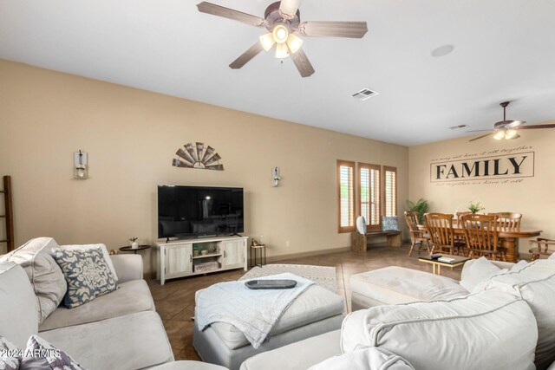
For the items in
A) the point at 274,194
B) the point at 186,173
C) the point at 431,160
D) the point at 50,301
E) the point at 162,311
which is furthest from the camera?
the point at 431,160

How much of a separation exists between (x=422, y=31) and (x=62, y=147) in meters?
4.38

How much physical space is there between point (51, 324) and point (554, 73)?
5600 mm

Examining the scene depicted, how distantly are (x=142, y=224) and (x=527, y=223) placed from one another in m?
7.47

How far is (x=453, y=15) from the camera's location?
225cm

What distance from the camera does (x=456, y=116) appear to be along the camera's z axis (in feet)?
16.3

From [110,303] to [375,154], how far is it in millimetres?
6590

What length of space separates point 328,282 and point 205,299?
2298 mm

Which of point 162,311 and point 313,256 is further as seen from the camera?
point 313,256

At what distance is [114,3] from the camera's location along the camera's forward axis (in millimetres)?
2158

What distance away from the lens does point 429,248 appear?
534 centimetres

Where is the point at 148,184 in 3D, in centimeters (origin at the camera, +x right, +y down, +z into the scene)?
(-196, -1, 397)

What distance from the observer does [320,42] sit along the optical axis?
2656 mm

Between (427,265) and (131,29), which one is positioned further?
(427,265)

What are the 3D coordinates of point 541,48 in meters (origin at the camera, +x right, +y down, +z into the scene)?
(2.74, -1.42, 2.71)

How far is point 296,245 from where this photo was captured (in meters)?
5.44

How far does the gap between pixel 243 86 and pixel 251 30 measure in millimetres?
1253

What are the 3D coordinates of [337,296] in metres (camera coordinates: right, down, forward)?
(0.48, 0.89, 2.09)

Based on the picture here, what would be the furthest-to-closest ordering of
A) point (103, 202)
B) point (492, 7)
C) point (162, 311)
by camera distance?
1. point (103, 202)
2. point (162, 311)
3. point (492, 7)

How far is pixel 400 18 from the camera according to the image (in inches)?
90.4

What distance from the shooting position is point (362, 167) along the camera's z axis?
6.67 metres

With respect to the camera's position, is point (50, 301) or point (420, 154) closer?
point (50, 301)

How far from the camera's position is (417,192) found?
7531 mm
